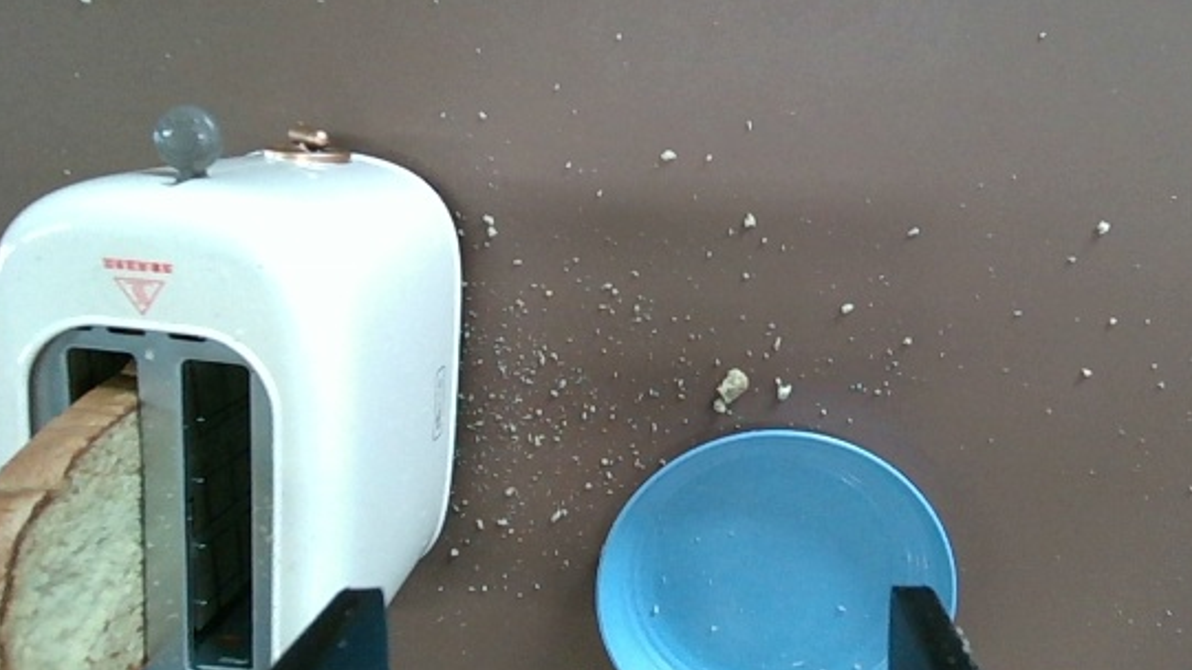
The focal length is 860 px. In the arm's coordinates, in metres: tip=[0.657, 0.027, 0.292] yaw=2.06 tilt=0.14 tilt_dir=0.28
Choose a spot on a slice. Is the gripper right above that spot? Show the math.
Slice: at (62, 505)
Where the gripper would land: (691, 272)
Error right in the picture ≈ -0.193 m
Error up in the picture ≈ -0.029 m
Picture right, in the arm's axes = (cos(yaw), sin(yaw)) = (cos(2.06), sin(2.06)) = (-0.470, 0.883)
Picture up, in the arm's axes = (-sin(yaw), cos(yaw)) = (-0.883, -0.470)
Move = error right * picture right + error up * picture up = -0.193 * (-0.470, 0.883) + (-0.029) * (-0.883, -0.470) = (0.116, -0.157) m
Target = tip + move = (0.657, 0.027) + (0.116, -0.157) = (0.773, -0.130) m
Distance to move = sqrt(0.116^2 + (-0.157)^2) = 0.195 m
Lined up (within 0.02 m)? 0.195 >= 0.02, so no
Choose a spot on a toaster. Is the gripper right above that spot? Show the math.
Toaster: at (274, 285)
Where the gripper would land: (691, 272)
Error right in the picture ≈ -0.138 m
Error up in the picture ≈ 0.033 m
Picture right, in the arm's axes = (cos(yaw), sin(yaw)) = (cos(2.06), sin(2.06)) = (-0.470, 0.883)
Picture up, in the arm's axes = (-sin(yaw), cos(yaw)) = (-0.883, -0.470)
Move = error right * picture right + error up * picture up = -0.138 * (-0.470, 0.883) + 0.033 * (-0.883, -0.470) = (0.036, -0.137) m
Target = tip + move = (0.657, 0.027) + (0.036, -0.137) = (0.693, -0.110) m
Distance to move = sqrt(0.036^2 + (-0.137)^2) = 0.142 m
Lined up (within 0.02 m)? 0.142 >= 0.02, so no
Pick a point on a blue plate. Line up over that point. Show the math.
Blue plate: at (754, 560)
Where the gripper would land: (691, 272)
Error right in the picture ≈ 0.033 m
Error up in the picture ≈ -0.166 m
Picture right, in the arm's axes = (cos(yaw), sin(yaw)) = (cos(2.06), sin(2.06)) = (-0.470, 0.883)
Picture up, in the arm's axes = (-sin(yaw), cos(yaw)) = (-0.883, -0.470)
Move = error right * picture right + error up * picture up = 0.033 * (-0.470, 0.883) + (-0.166) * (-0.883, -0.470) = (0.131, 0.107) m
Target = tip + move = (0.657, 0.027) + (0.131, 0.107) = (0.788, 0.134) m
Distance to move = sqrt(0.131^2 + 0.107^2) = 0.169 m
Lined up already (within 0.02 m)? 0.169 >= 0.02, so no
